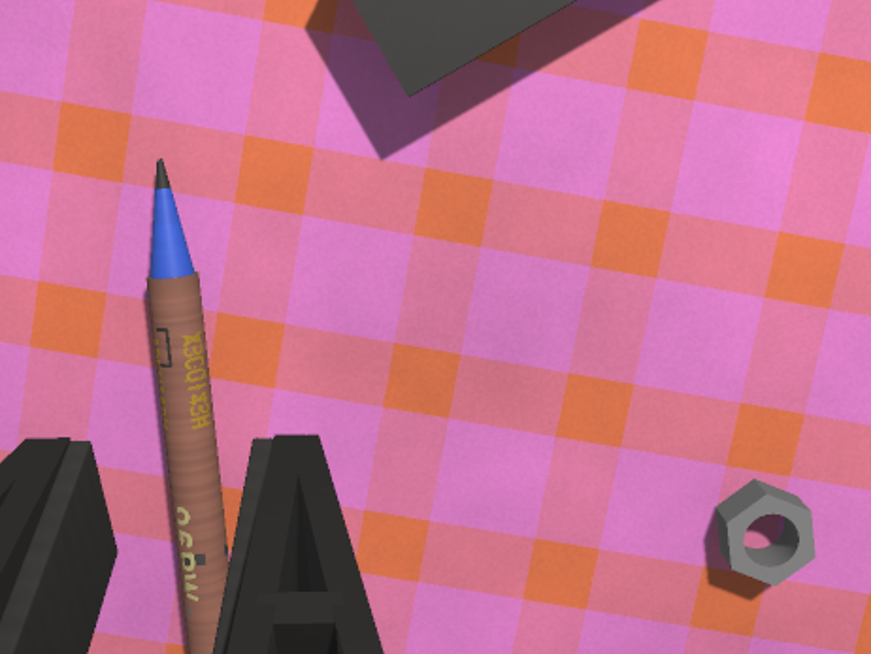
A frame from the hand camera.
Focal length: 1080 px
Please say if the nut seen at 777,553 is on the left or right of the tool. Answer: right
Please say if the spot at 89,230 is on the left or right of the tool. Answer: left
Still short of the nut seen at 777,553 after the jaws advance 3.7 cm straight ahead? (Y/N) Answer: Y.
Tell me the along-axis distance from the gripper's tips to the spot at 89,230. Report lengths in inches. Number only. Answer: 4.2
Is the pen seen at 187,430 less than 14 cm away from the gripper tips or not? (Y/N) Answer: Y.
